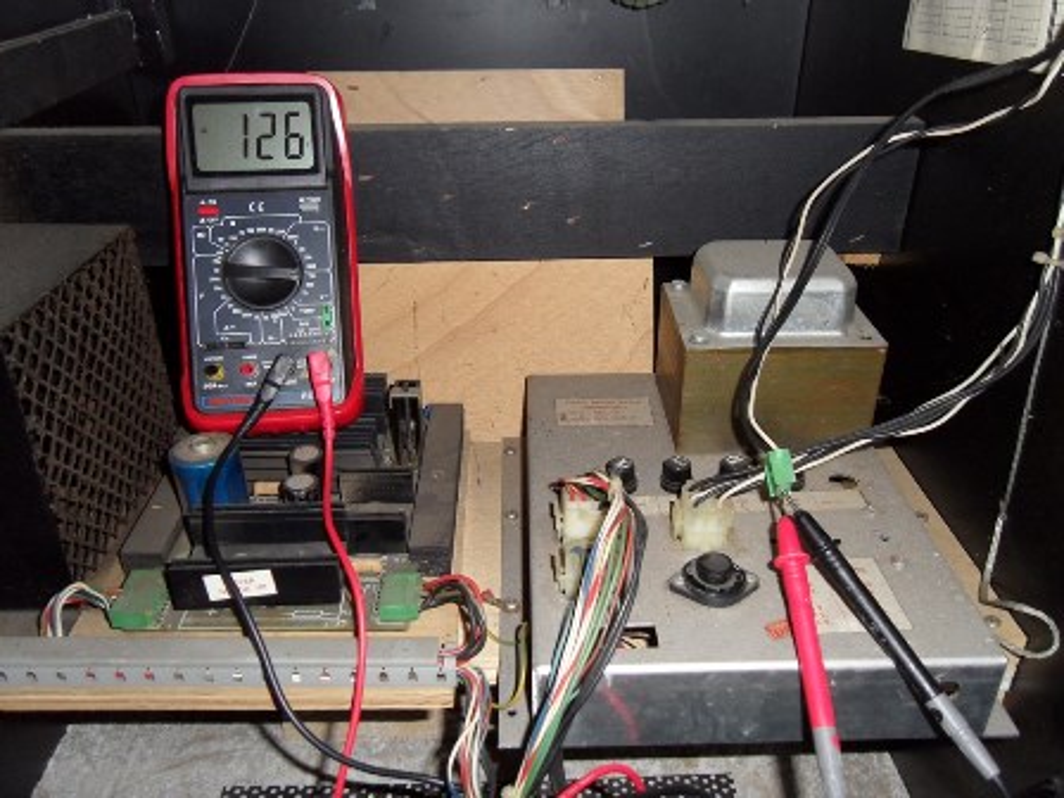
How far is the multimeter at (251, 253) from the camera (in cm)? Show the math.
Endpoints: (251, 73), (276, 434)
True size ≈ 20.2 cm
Size in the image = √((276 − 251)² + (434 − 73)²) = 362 px
Focal length ≈ 860 px
Distance = focal length × true size / size in the image = 860 × 20.2 / 362 = 48.0 cm
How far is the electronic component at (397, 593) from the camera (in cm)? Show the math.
Endpoints: (399, 568), (399, 624)
True size ≈ 2.6 cm
Size in the image = 624 − 568 = 56 px
Distance = focal length × true size / size in the image = 860 × 2.6 / 56 = 39.9 cm
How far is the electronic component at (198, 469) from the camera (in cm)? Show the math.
Endpoints: (170, 471), (244, 471)
True size ≈ 3.8 cm
Size in the image = 244 − 170 = 74 px
Distance = focal length × true size / size in the image = 860 × 3.8 / 74 = 44.2 cm
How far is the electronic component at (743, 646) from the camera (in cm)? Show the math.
Endpoints: (528, 658), (1007, 658)
True size ≈ 24.2 cm
Size in the image = 1007 − 528 = 479 px
Distance = focal length × true size / size in the image = 860 × 24.2 / 479 = 43.4 cm
